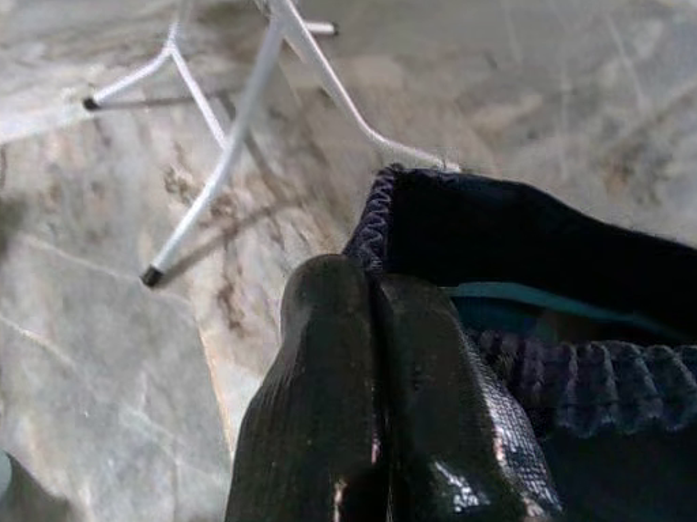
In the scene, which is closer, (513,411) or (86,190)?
(513,411)

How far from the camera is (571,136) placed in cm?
113.9

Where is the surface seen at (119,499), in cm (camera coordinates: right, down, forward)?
(-29.3, 30.6, 70.1)

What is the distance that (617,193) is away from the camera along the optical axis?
3.441 feet

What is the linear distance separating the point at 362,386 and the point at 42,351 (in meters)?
0.891

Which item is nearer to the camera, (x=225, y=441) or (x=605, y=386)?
(x=605, y=386)

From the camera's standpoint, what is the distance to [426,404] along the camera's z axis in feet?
0.199

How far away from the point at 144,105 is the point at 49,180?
0.852 ft

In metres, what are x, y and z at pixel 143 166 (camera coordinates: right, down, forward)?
(-0.392, -0.181, 1.045)

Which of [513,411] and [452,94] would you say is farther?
[452,94]

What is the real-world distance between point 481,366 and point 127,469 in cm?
77.0

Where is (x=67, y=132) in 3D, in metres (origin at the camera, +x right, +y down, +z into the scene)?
(-0.568, -0.260, 1.097)

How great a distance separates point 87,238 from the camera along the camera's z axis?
0.939m

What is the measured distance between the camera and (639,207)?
1030 millimetres

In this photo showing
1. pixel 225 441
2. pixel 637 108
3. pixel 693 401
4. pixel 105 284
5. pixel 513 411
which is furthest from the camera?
pixel 637 108

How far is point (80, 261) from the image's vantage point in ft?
2.986

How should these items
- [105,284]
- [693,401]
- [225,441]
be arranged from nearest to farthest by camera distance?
[693,401]
[225,441]
[105,284]

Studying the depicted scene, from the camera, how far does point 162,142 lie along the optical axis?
108.6 centimetres

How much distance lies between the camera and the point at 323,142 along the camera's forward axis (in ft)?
3.610

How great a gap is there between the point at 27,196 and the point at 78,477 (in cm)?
54.1

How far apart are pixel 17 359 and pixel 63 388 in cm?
9.4

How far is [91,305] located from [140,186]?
0.845ft

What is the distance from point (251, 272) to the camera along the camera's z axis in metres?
0.910
